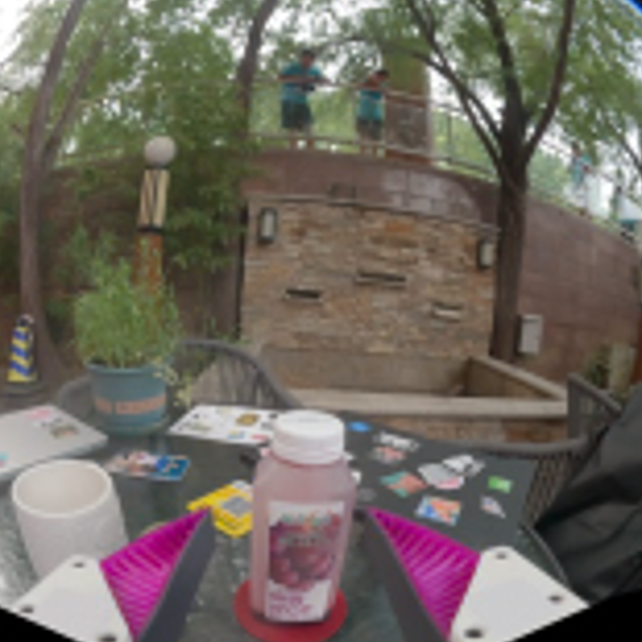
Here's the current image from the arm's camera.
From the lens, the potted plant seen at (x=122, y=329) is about 506 mm away.
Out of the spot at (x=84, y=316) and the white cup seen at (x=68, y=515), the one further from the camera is the spot at (x=84, y=316).
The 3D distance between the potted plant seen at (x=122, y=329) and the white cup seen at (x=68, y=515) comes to 386 mm.
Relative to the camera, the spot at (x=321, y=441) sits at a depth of 180 mm.
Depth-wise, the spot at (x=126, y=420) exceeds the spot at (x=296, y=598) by 323 mm.
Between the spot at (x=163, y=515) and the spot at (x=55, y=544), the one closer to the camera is the spot at (x=55, y=544).
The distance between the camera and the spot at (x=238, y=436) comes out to 566 mm.
